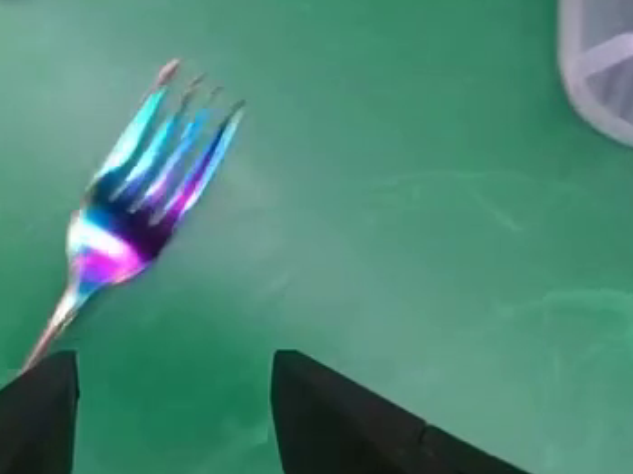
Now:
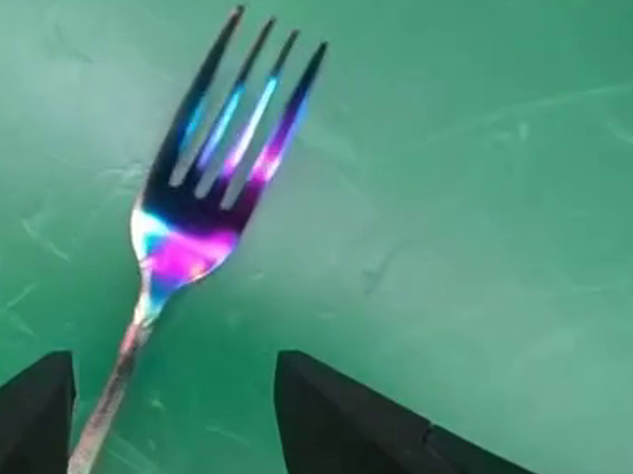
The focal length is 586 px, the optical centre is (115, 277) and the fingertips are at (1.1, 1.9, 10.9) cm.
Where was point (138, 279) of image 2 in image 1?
[66, 275]
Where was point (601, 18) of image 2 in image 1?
[478, 116]
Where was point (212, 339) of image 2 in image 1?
[129, 335]
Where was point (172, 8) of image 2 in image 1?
[124, 55]
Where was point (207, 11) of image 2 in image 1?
[151, 61]
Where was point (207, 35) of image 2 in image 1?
[149, 80]
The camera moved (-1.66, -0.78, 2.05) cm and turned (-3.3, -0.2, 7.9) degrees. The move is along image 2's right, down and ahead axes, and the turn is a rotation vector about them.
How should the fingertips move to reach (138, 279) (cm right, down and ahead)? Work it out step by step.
In image 1: (66, 275)
Lens distortion: small
Corrected for the turn = (66, 275) rotated by (3.3, 0.2, -7.9) degrees = (66, 248)
Shift in x = 66 - 138 = -72 px
Pixels from centre = 66 - 115 = -49 px
Depth = (focal length * move right - pixels from centre * move ahead) / shift = (586 * (-1.66) - (-49) * 2.05) / (-72) = (-972.76 - (-100.45)) / (-72) = -872.31 / (-72) = 12.1 cm
Right of the camera = (x - centre x) * depth / focal length = (138 - 115) * 12.1 / 586 = 0.5 cm
Down from the camera = (y - centre y) * depth / focal length = (279 - 277) * 12.1 / 586 = 0.0 cm
From the fingertips = (right, down, depth) - fingertips = (0.5, 0.0, 12.1) - (1.1, 1.9, 10.9) = (-0.6, -1.9, 1.2) cm
Would the fingertips close on that exact spot? no
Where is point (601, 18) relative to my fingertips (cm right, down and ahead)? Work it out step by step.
In image 1: (478, 116)
Lens distortion: small
Corrected for the turn = (478, 116) rotated by (3.3, 0.2, -7.9) degrees = (460, 29)
Shift in x = 460 - 601 = -141 px
Pixels from centre = 460 - 115 = 345 px
Depth = (focal length * move right - pixels from centre * move ahead) / shift = (586 * (-1.66) - 345 * 2.05) / (-141) = (-972.76 - 707.25) / (-141) = -1680.01 / (-141) = 11.9 cm
Right of the camera = (x - centre x) * depth / focal length = (601 - 115) * 11.9 / 586 = 9.9 cm
Down from the camera = (y - centre y) * depth / focal length = (18 - 277) * 11.9 / 586 = -5.3 cm
From the fingertips = (right, down, depth) - fingertips = (9.9, -5.3, 11.9) - (1.1, 1.9, 10.9) = (8.8, -7.2, 1.0) cm
Would the fingertips close on that exact spot? no
